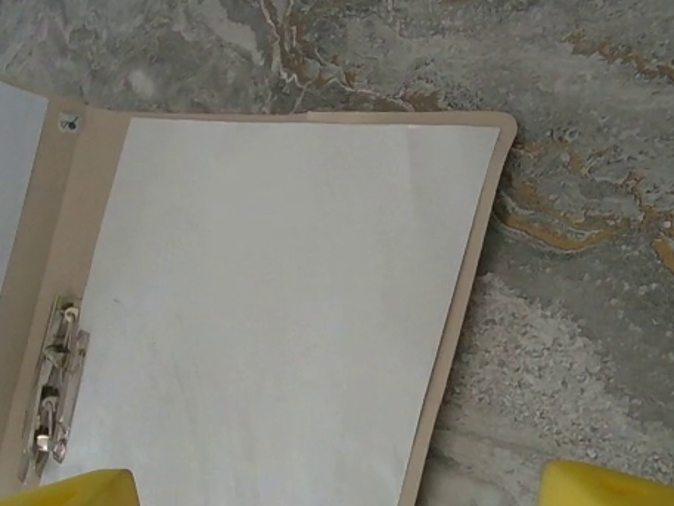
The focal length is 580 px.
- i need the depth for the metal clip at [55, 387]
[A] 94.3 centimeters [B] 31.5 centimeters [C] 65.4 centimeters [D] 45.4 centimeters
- B
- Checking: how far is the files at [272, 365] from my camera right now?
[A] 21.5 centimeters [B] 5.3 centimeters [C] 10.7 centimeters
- A
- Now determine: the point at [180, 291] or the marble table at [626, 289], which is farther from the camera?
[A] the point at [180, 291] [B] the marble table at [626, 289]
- A
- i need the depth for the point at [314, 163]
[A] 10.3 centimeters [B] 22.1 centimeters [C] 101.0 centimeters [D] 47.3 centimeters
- B
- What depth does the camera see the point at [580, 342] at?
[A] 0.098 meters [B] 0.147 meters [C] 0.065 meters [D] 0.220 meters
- B
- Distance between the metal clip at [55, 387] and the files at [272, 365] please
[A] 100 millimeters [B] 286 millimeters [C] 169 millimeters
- C
